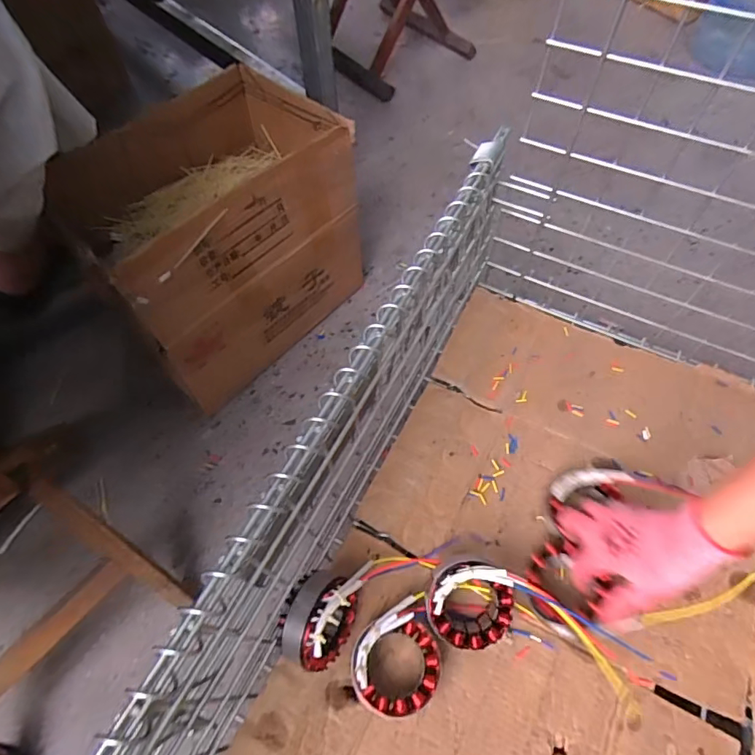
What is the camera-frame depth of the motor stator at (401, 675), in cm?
49.4
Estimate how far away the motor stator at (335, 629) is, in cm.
48.2
